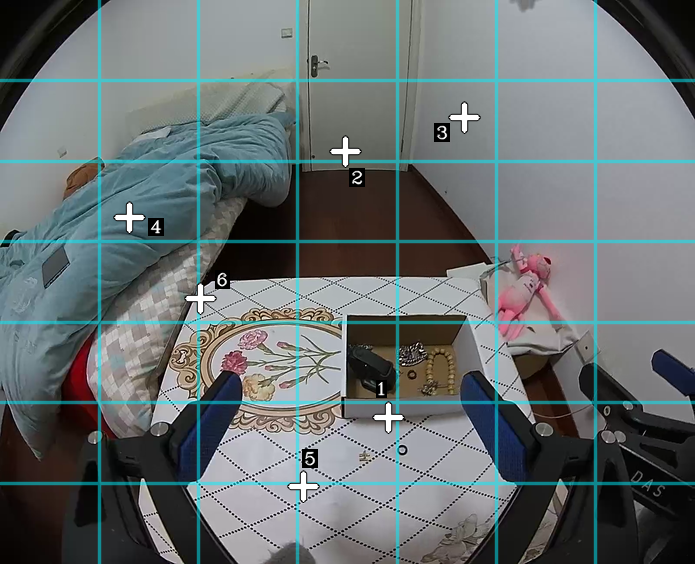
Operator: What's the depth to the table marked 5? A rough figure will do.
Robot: 25 cm
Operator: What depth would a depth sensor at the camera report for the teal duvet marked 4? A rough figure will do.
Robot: 38 cm
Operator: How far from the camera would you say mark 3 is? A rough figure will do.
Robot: 114 cm
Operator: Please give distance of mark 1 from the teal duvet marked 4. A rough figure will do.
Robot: 58 cm
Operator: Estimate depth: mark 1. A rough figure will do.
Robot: 32 cm
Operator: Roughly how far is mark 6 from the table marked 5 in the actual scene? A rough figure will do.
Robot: 38 cm
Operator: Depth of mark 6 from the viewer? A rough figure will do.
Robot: 46 cm
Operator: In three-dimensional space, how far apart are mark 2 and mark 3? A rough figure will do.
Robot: 115 cm
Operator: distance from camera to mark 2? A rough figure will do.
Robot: 204 cm
